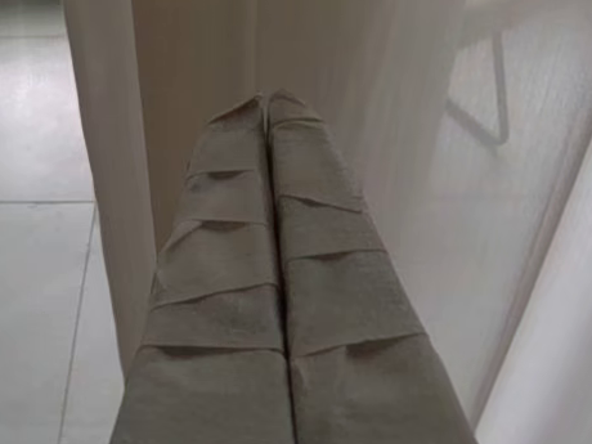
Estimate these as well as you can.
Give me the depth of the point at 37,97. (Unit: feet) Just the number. 5.9
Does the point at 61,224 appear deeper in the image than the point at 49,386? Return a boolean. true
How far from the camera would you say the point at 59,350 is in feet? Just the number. 4.6
